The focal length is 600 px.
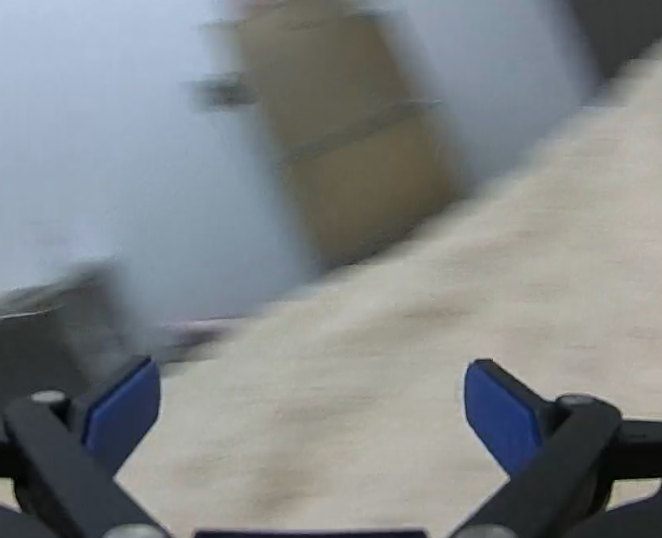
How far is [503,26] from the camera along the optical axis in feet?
5.371

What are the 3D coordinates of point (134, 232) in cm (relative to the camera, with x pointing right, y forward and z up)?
(-53.7, 158.5, 9.7)

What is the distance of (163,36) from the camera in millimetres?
1547

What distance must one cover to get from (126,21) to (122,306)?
809 millimetres

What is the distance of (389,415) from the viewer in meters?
0.467

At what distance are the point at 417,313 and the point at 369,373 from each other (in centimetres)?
9.3

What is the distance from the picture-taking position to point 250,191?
161.2 centimetres

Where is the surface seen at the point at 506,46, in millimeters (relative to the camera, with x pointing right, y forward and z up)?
(524, 1643, 654)

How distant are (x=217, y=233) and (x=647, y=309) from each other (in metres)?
1.354

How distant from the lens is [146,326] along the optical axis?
1.609 m

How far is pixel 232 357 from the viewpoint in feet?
2.604

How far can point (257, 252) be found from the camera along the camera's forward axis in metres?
1.627

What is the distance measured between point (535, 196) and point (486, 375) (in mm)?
679

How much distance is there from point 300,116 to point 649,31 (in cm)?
128.2

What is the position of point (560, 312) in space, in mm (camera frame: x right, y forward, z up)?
(183, 454, -36)

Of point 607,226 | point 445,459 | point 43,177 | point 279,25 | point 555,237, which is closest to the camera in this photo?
point 445,459

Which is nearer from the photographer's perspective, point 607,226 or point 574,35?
point 607,226

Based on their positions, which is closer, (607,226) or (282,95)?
(607,226)

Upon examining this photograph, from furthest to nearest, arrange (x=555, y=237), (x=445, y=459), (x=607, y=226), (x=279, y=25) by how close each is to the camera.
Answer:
(x=279, y=25)
(x=555, y=237)
(x=607, y=226)
(x=445, y=459)

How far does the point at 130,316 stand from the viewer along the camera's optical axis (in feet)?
5.256

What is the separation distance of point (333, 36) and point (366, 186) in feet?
1.072

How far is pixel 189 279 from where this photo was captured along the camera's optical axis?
1.612 metres
